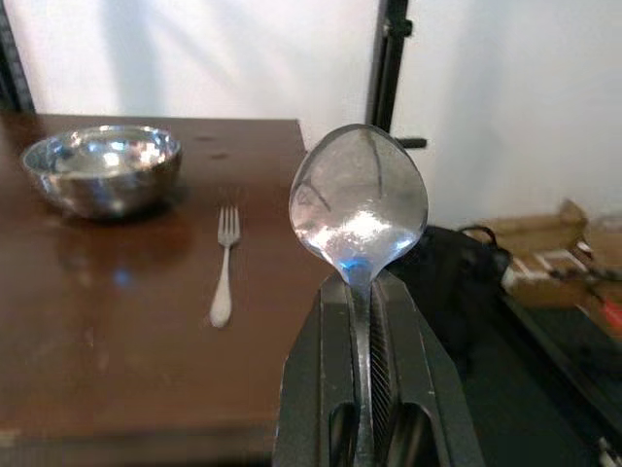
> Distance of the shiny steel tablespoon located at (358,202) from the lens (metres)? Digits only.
0.12
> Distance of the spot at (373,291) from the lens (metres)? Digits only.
0.09
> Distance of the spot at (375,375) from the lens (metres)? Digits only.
0.08
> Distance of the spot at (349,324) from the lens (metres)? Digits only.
0.08
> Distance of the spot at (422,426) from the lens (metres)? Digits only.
0.06
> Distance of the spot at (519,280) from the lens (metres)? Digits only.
1.13
